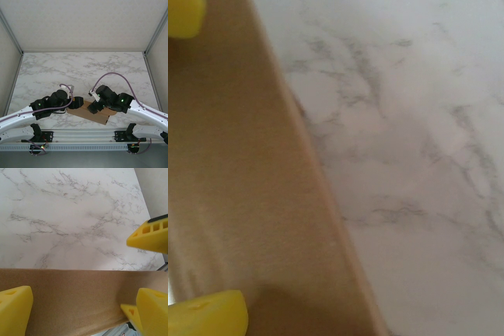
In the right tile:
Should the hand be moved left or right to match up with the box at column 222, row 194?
left
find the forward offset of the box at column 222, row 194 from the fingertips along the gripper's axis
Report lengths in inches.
around 0.9 in
